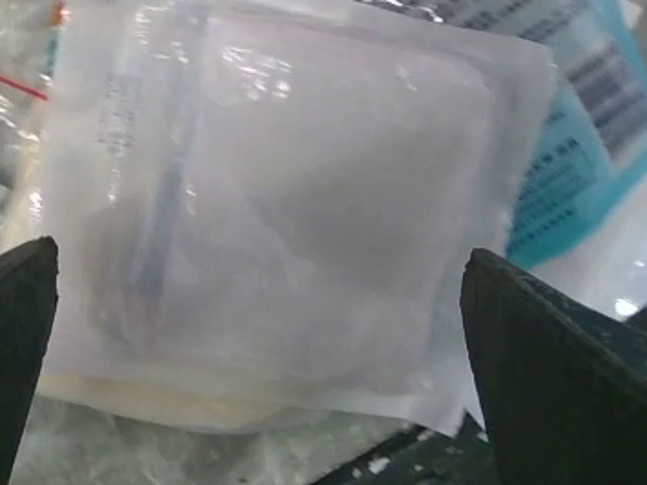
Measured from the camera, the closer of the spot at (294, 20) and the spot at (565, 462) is the spot at (565, 462).
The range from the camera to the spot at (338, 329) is 17.1 cm.
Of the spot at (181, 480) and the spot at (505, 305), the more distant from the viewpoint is the spot at (181, 480).
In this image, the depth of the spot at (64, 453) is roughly 18.6 cm.
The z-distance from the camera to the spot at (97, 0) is 15.9 cm.
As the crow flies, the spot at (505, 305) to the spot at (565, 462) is 3.0 cm.
